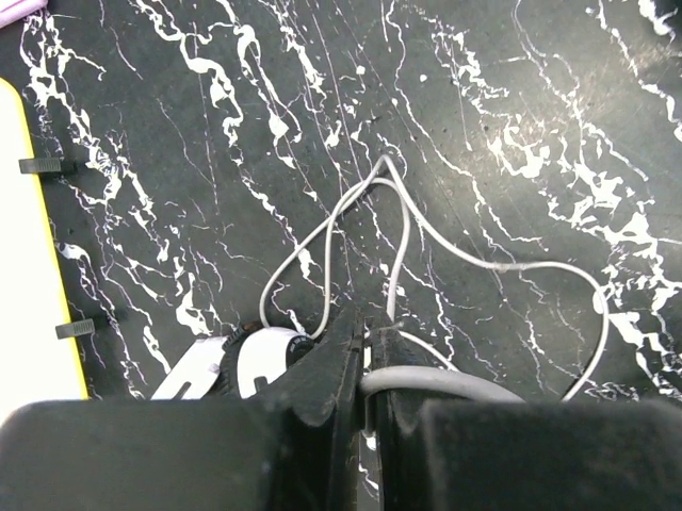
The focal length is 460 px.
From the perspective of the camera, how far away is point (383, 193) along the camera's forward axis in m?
0.359

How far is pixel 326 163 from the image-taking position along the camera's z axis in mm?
370

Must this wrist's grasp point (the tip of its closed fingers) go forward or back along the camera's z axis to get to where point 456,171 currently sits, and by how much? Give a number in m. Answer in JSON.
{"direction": "forward", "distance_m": 0.190}

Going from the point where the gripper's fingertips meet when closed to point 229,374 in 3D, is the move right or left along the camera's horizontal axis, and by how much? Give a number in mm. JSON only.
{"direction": "left", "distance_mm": 84}

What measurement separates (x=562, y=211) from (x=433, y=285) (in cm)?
10.9

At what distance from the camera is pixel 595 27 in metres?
0.298

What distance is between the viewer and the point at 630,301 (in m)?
0.312

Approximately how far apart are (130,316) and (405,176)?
11.54 inches

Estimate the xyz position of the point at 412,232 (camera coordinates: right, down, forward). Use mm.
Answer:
(56, -18, 355)

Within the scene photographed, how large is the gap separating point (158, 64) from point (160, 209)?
0.408ft

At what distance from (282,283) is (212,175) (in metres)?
0.111

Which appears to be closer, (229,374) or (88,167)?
(229,374)

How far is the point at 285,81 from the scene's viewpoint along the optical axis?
0.373m

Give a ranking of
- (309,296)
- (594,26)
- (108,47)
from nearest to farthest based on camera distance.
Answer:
(594,26)
(309,296)
(108,47)

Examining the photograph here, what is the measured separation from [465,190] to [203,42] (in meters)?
0.249

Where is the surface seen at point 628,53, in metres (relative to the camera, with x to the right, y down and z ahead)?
(0.192, -0.136, 0.294)

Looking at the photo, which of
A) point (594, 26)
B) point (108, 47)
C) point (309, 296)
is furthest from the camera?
point (108, 47)

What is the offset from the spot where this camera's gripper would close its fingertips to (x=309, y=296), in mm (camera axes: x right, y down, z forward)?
(-34, 15, 241)

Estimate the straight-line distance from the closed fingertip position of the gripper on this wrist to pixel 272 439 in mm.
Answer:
114

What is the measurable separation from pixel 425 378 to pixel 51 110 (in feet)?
1.604

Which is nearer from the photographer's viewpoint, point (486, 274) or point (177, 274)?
point (486, 274)

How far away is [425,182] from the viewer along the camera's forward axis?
34.8cm

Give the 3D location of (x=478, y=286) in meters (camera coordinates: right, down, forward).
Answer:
(0.105, 0.024, 0.345)

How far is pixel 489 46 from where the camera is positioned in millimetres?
321

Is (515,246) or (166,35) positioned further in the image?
(166,35)

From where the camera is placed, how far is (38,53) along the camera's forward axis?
0.445 metres

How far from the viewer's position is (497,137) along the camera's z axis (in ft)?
1.074
